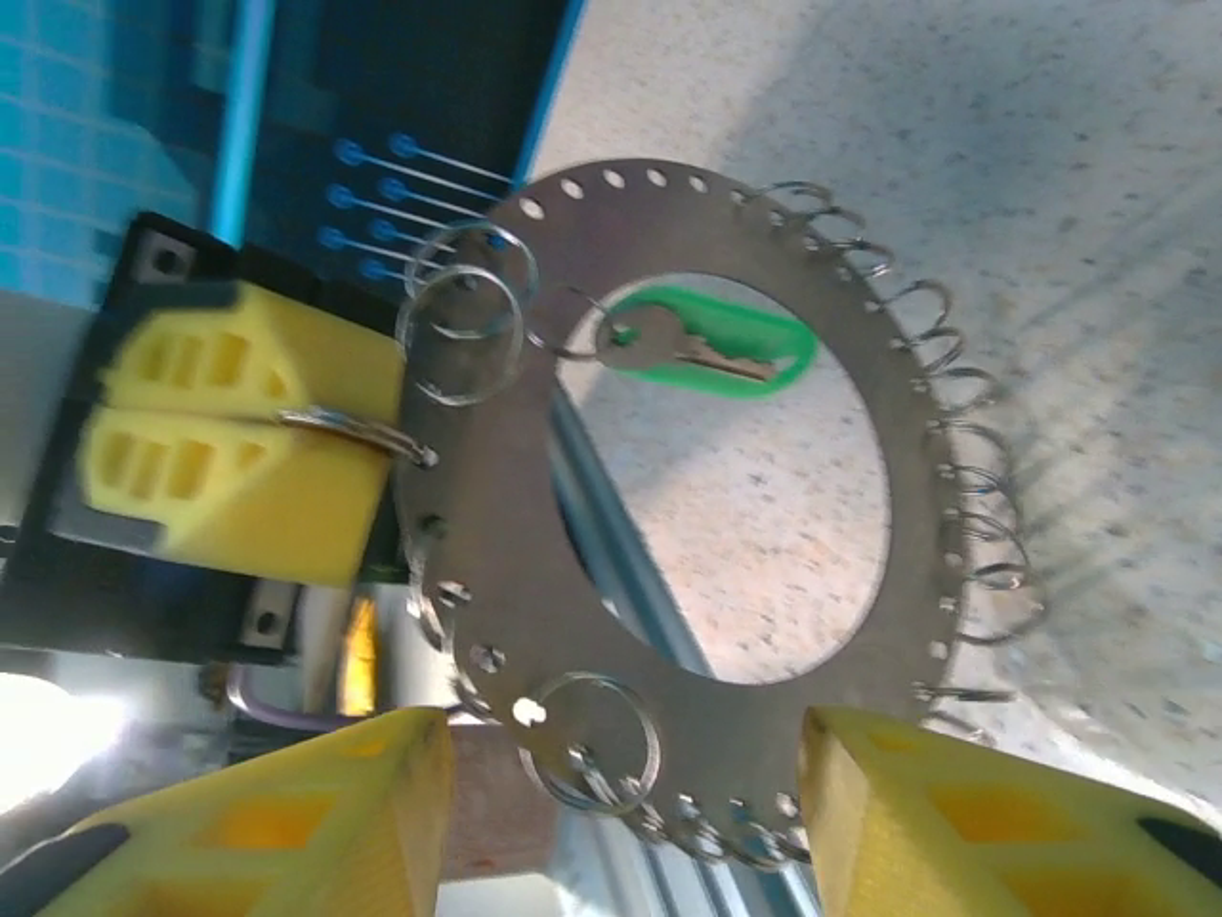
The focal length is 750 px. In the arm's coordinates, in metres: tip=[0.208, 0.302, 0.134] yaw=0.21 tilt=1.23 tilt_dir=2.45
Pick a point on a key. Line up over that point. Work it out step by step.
Key: at (646, 335)
Going straight down, the gripper lands at: (1159, 743)
Gap right in the picture ≈ -0.021 m
Gap up in the picture ≈ 0.074 m
Picture right, in the arm's axes = (cos(yaw), sin(yaw)) = (cos(0.21), sin(0.21)) = (0.978, 0.208)
Picture up, in the arm's axes = (-sin(yaw), cos(yaw)) = (-0.208, 0.978)
Move = gap right × picture right + gap up × picture up = -0.021 × (0.978, 0.208) + 0.074 × (-0.208, 0.978) = (-0.036, 0.068) m
Goal = tip + move = (0.208, 0.302) + (-0.036, 0.068) = (0.172, 0.370) m
Distance to move = √((-0.036)² + 0.068²) = 0.077 m
Lined up already (within 0.02 m)? 0.077 ≥ 0.02, so no
